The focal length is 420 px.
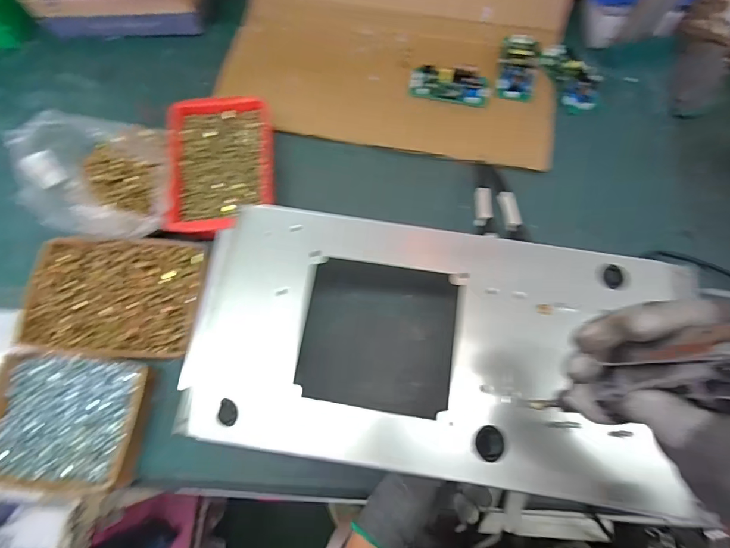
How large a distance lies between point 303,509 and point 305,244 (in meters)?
0.845

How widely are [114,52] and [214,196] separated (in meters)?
0.355

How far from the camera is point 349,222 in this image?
44.7cm

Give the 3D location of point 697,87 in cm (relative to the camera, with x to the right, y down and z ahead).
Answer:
(50.2, -28.1, 63.3)

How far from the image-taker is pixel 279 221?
42.6cm

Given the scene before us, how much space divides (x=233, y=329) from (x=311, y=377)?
148 mm

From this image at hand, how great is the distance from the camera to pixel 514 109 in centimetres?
63.0

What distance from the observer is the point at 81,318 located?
527mm

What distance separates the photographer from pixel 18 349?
51.2cm

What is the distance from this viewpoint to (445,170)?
0.635m

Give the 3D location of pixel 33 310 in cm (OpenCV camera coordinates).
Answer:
(-40.9, 4.4, 51.7)

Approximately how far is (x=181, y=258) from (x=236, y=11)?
458 mm

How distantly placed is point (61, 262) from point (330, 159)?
0.397 metres

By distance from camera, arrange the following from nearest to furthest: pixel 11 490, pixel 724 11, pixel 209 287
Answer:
pixel 209 287, pixel 11 490, pixel 724 11

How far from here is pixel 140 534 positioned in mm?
811

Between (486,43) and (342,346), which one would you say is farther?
(486,43)

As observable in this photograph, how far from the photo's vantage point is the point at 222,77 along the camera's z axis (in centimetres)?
63.7

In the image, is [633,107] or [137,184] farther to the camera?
[633,107]

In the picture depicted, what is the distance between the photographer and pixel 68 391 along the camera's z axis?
20.42 inches

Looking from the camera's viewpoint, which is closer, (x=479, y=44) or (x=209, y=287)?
(x=209, y=287)

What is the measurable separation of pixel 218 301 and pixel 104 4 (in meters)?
0.556

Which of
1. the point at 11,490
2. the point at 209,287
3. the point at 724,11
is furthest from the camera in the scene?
the point at 724,11

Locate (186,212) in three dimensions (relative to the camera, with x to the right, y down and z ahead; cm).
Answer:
(-24.1, -8.2, 56.6)
